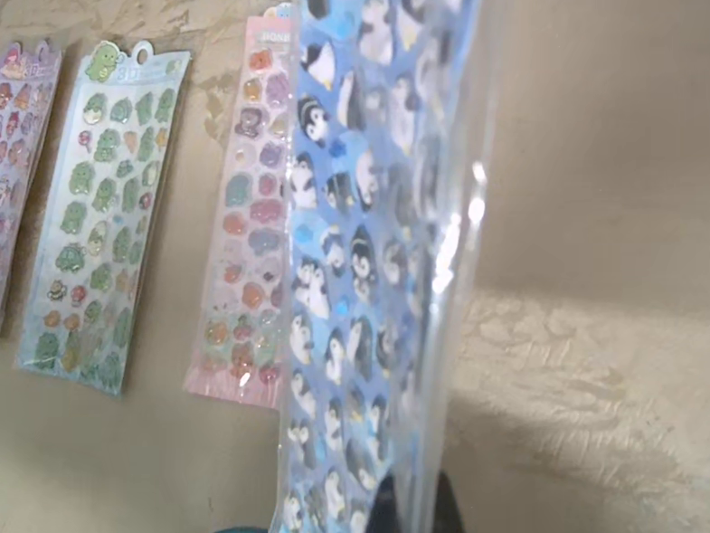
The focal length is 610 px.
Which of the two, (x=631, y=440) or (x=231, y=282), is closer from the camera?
(x=631, y=440)

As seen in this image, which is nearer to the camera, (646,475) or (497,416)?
(646,475)

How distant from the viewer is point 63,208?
1.378 feet

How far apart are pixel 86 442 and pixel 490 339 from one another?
252 mm

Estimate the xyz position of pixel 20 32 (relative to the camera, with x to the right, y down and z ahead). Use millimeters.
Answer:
(-261, -174, 486)

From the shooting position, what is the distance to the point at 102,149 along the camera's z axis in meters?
0.41

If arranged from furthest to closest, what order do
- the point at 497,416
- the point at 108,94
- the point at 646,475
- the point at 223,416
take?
the point at 108,94, the point at 223,416, the point at 497,416, the point at 646,475

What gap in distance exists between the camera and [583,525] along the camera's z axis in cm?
23.5

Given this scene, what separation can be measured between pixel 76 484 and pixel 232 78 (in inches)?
9.22

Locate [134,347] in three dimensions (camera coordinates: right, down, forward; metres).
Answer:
(-0.124, 0.040, 0.373)

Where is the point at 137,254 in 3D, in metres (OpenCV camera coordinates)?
(-0.127, -0.009, 0.377)

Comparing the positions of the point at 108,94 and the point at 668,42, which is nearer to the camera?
the point at 668,42

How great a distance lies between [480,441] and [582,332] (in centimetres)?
5.9

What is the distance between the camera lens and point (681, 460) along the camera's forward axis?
21.9 centimetres

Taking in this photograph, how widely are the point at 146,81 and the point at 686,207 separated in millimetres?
326

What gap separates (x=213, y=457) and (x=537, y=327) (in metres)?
0.18

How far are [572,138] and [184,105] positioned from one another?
0.785 ft

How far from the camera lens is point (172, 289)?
363 millimetres

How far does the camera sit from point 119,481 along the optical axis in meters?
0.36

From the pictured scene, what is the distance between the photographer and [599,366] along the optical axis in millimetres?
235

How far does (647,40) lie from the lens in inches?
9.20

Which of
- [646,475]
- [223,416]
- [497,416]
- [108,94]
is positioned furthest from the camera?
[108,94]

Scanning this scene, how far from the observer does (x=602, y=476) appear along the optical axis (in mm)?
232
